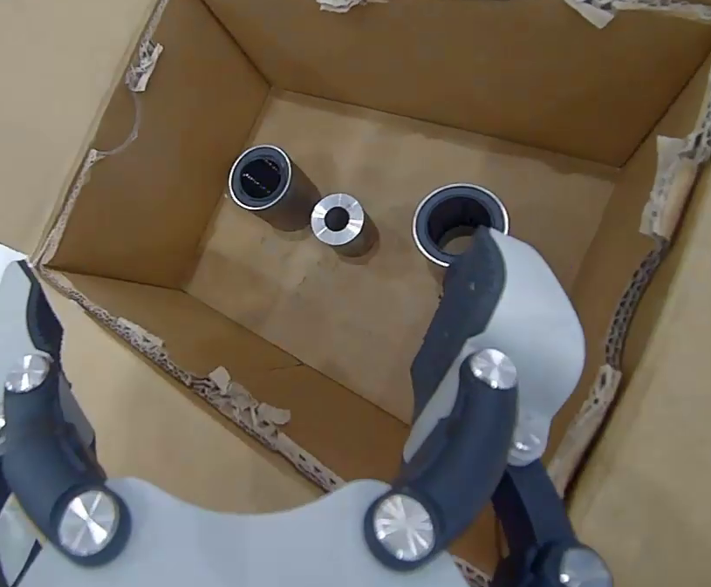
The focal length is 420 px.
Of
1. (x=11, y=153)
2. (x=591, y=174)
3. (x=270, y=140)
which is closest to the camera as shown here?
(x=11, y=153)

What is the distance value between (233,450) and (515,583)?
129 mm

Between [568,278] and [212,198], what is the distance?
0.29 meters

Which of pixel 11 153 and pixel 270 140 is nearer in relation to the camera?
pixel 11 153

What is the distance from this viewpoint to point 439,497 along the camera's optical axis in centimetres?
7.2

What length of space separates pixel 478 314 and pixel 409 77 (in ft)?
0.78

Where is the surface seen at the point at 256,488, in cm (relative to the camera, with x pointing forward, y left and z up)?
(17.9, 4.2, -8.2)

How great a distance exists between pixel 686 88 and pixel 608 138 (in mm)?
69

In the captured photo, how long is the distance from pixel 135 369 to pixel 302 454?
0.09 metres

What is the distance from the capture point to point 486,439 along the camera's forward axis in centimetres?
7.8

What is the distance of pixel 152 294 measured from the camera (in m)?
0.31

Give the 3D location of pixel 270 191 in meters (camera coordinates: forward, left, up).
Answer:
(0.327, 0.071, 0.082)

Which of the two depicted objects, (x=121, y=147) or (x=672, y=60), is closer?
(x=672, y=60)

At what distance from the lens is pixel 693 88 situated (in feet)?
0.59

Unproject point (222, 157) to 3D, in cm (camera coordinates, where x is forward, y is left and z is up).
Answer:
(35.3, 12.1, 12.2)

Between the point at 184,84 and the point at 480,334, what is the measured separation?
0.956 ft

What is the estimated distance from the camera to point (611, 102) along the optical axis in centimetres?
23.1

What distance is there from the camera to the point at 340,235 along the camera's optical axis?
29.2cm

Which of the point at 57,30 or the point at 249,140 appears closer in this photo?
the point at 57,30

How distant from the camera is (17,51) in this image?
0.21 meters

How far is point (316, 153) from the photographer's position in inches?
14.07

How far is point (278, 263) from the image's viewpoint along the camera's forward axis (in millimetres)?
356

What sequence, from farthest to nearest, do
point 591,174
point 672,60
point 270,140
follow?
point 270,140
point 591,174
point 672,60
